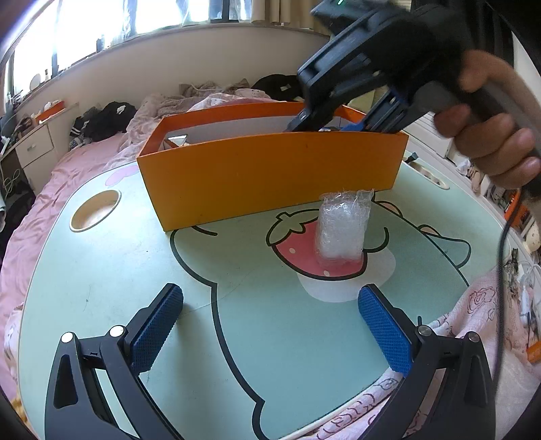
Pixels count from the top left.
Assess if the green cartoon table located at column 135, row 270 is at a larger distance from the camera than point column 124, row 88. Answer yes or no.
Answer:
no
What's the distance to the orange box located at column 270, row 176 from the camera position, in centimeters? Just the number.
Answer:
15.3
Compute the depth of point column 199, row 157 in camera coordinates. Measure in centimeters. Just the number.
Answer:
12.6
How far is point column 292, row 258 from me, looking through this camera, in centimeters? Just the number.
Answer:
13.9
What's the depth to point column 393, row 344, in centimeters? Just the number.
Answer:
6.6
